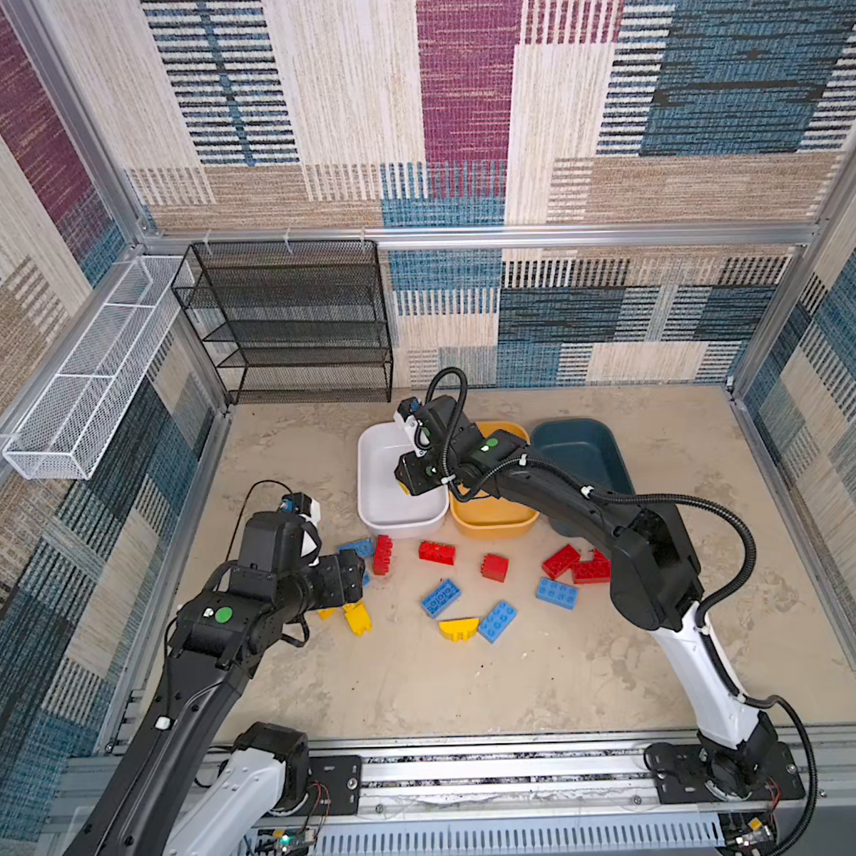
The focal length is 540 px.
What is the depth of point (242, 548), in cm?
56.0
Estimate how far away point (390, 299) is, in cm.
108.3
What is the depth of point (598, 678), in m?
0.842
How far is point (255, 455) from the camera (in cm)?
113.7
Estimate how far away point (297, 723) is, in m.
0.807
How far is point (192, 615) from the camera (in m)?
0.505
